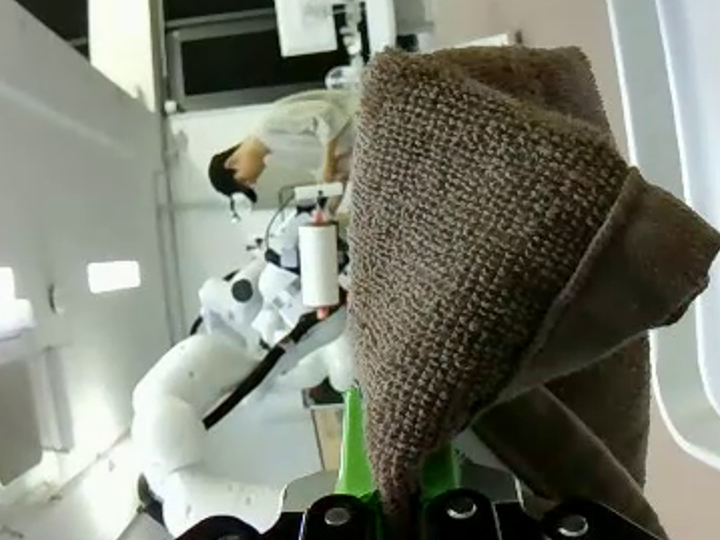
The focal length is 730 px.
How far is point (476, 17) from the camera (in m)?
0.88
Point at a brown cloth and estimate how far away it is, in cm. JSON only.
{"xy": [520, 259], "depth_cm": 10.5}
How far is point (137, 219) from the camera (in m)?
5.30
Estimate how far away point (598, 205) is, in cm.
10.4
